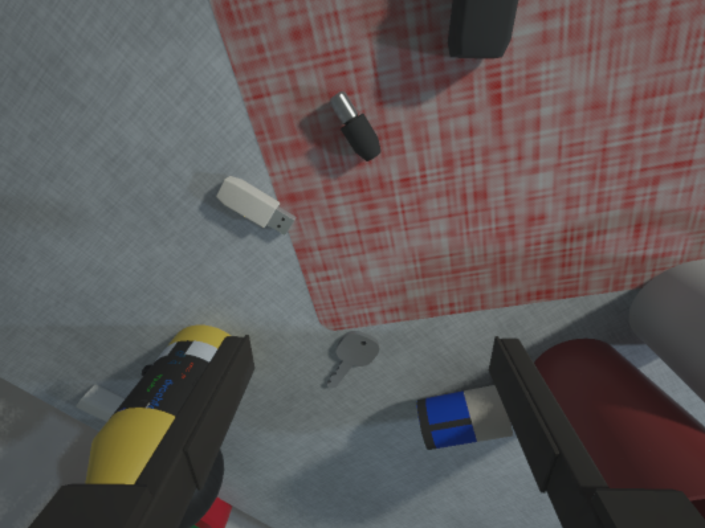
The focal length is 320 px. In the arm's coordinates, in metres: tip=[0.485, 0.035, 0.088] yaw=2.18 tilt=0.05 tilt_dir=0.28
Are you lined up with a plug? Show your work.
Plug: at (355, 127)
Where the gripper would land: (374, 237)
Error right in the picture ≈ -0.009 m
Error up in the picture ≈ 0.065 m
Picture right, in the arm's axes = (cos(yaw), sin(yaw)) = (cos(2.18), sin(2.18)) = (-0.572, 0.820)
Picture up, in the arm's axes = (-sin(yaw), cos(yaw)) = (-0.820, -0.572)
Move = error right × picture right + error up × picture up = -0.009 × (-0.572, 0.820) + 0.065 × (-0.820, -0.572) = (-0.048, -0.045) m
New position = tip + move = (0.485, 0.035) + (-0.048, -0.045) = (0.437, -0.010) m
Length of the move = √((-0.048)² + (-0.045)²) = 0.066 m
Lined up (within 0.02 m)? 0.066 ≥ 0.02, so no
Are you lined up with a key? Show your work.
Key: at (353, 353)
Where the gripper would land: (374, 237)
Error right in the picture ≈ -0.014 m
Error up in the picture ≈ -0.092 m
Picture right, in the arm's axes = (cos(yaw), sin(yaw)) = (cos(2.18), sin(2.18)) = (-0.572, 0.820)
Picture up, in the arm's axes = (-sin(yaw), cos(yaw)) = (-0.820, -0.572)
Move = error right × picture right + error up × picture up = -0.014 × (-0.572, 0.820) + (-0.092) × (-0.820, -0.572) = (0.083, 0.041) m
New position = tip + move = (0.485, 0.035) + (0.083, 0.041) = (0.568, 0.076) m
Length of the move = √(0.083² + 0.041²) = 0.093 m
Lined up (within 0.02 m)? 0.093 ≥ 0.02, so no
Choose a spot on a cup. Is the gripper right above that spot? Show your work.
Cup: at (644, 433)
Where the gripper would land: (374, 237)
Error right in the picture ≈ 0.133 m
Error up in the picture ≈ -0.070 m
Picture right, in the arm's axes = (cos(yaw), sin(yaw)) = (cos(2.18), sin(2.18)) = (-0.572, 0.820)
Picture up, in the arm's axes = (-sin(yaw), cos(yaw)) = (-0.820, -0.572)
Move = error right × picture right + error up × picture up = 0.133 × (-0.572, 0.820) + (-0.070) × (-0.820, -0.572) = (-0.019, 0.149) m
New position = tip + move = (0.485, 0.035) + (-0.019, 0.149) = (0.466, 0.184) m
Length of the move = √((-0.019)² + 0.149²) = 0.150 m
Lined up (within 0.02 m)? 0.150 ≥ 0.02, so no
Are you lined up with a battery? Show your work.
Battery: at (463, 418)
Where the gripper would land: (374, 237)
Error right in the picture ≈ 0.063 m
Error up in the picture ≈ -0.127 m
Picture right, in the arm's axes = (cos(yaw), sin(yaw)) = (cos(2.18), sin(2.18)) = (-0.572, 0.820)
Picture up, in the arm's axes = (-sin(yaw), cos(yaw)) = (-0.820, -0.572)
Move = error right × picture right + error up × picture up = 0.063 × (-0.572, 0.820) + (-0.127) × (-0.820, -0.572) = (0.068, 0.124) m
New position = tip + move = (0.485, 0.035) + (0.068, 0.124) = (0.553, 0.159) m
Length of the move = √(0.068² + 0.124²) = 0.141 m
Lined up (within 0.02 m)? 0.141 ≥ 0.02, so no
